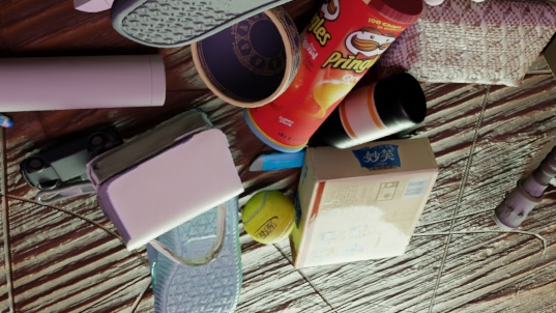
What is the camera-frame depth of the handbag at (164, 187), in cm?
105.9
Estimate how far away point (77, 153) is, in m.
1.013
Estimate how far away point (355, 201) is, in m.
1.162
